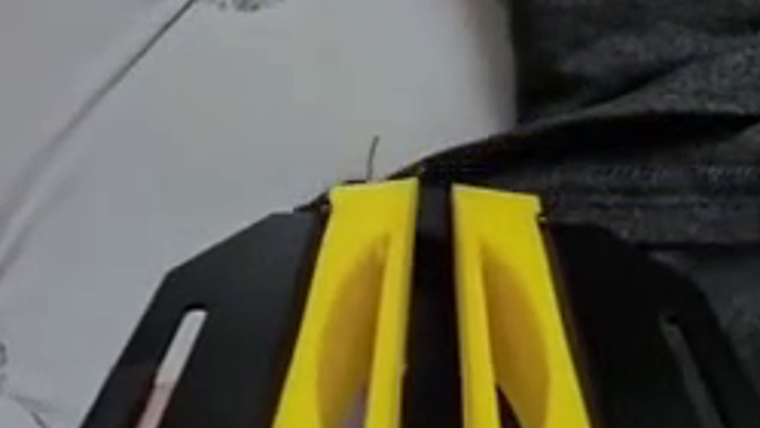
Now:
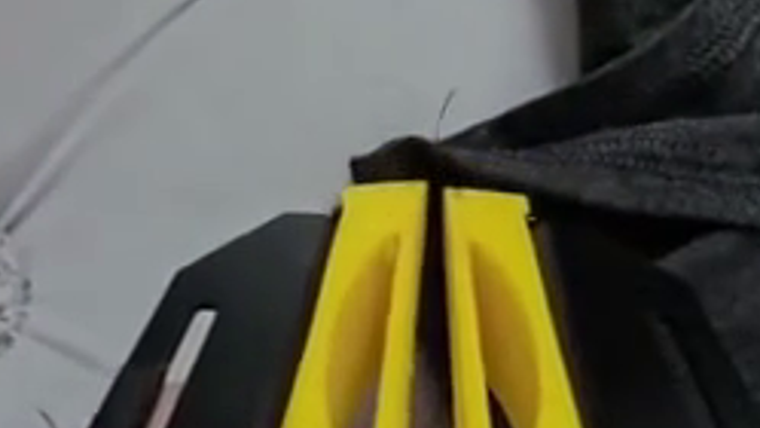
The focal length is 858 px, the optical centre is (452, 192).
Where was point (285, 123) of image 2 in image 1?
[227, 176]
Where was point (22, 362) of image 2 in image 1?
[5, 421]
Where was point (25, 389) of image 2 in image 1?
out of view
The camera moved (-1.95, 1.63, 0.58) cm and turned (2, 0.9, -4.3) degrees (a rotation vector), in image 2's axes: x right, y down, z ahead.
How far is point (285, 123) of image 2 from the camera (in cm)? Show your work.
Same point in image 1: (227, 176)
Lens distortion: small
With the camera's turn undone = (227, 176) rotated by (-2, -0.9, 4.3) degrees = (213, 189)
Parallax in x = 213 − 285 = -72 px
Pixels from centre = 213 − 452 = -239 px
Depth = (focal length × move right − pixels from centre × move ahead) / parallax = (858 × (-1.95) − (-239) × 0.58) / (-72) = (-1673.1 − (-138.62)) / (-72) = -1534.48 / (-72) = 21.3 cm
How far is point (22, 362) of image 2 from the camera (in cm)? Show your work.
Same point in image 1: (5, 421)
Lens distortion: too large to triangulate
Depth by eye ≈ 19.3 cm
